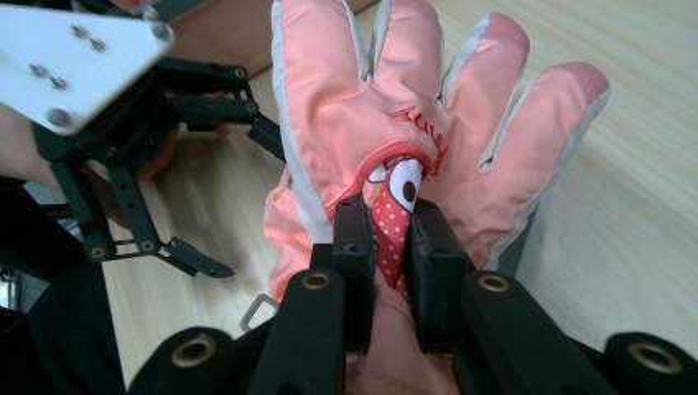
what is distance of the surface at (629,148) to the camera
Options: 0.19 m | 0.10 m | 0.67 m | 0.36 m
0.19 m
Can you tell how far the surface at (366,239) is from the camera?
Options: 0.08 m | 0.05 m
0.08 m
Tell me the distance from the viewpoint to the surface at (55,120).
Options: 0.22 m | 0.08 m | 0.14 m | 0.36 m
0.14 m
